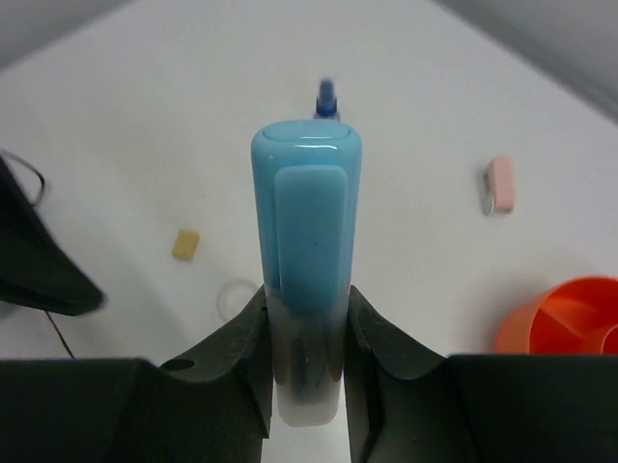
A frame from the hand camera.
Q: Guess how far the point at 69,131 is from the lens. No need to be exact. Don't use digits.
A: five hundred seventeen millimetres
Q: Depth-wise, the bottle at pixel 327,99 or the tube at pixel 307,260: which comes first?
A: the tube
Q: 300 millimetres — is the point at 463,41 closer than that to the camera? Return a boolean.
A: false
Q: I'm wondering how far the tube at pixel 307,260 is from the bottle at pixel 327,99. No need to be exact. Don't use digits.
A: three hundred twenty-five millimetres
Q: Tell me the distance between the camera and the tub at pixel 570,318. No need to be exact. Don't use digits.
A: three hundred fifty-nine millimetres
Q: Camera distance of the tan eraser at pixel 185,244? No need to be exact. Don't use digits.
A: four hundred thirty-five millimetres
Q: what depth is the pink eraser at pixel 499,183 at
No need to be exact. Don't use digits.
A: four hundred thirty-one millimetres
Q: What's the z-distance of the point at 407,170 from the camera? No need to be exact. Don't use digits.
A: four hundred seventy-nine millimetres
